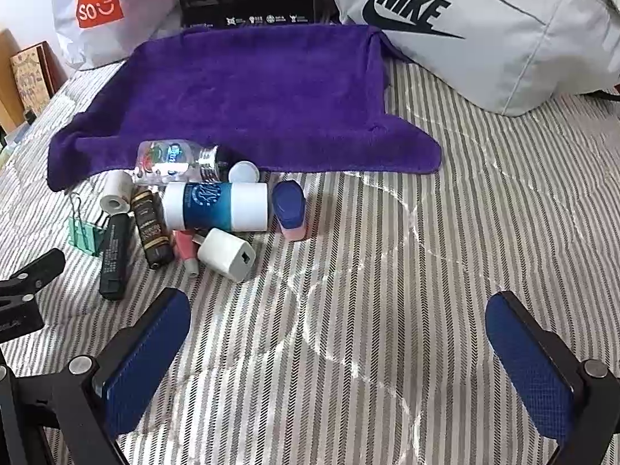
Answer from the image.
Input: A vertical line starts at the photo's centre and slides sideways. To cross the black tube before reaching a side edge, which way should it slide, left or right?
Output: left
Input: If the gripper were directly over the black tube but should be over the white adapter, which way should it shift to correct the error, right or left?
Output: right
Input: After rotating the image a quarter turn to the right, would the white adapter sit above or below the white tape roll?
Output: below
